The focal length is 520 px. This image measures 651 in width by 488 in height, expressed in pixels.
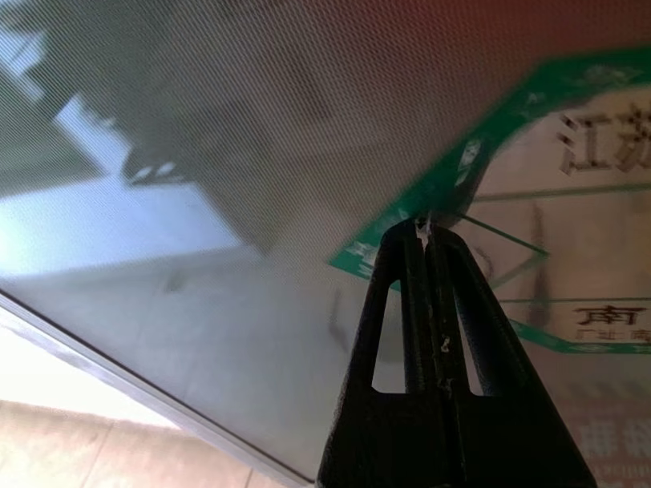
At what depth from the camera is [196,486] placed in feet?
4.93

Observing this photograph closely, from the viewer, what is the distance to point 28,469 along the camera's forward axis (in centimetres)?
182.5

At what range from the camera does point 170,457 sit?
159.2cm

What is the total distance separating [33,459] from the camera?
1841 mm

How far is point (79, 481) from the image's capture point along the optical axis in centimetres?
169.7
